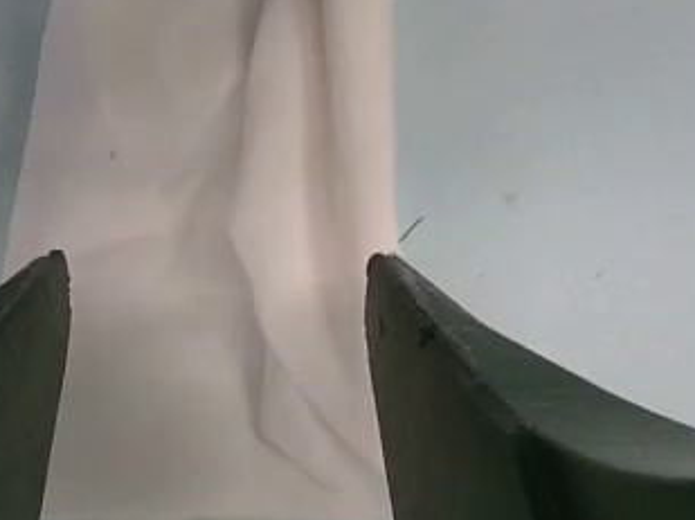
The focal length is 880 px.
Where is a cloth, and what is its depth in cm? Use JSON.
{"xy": [210, 151], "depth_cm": 19.5}
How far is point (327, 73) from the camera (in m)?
0.190
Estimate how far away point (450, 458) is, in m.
0.096
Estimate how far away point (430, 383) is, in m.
0.105
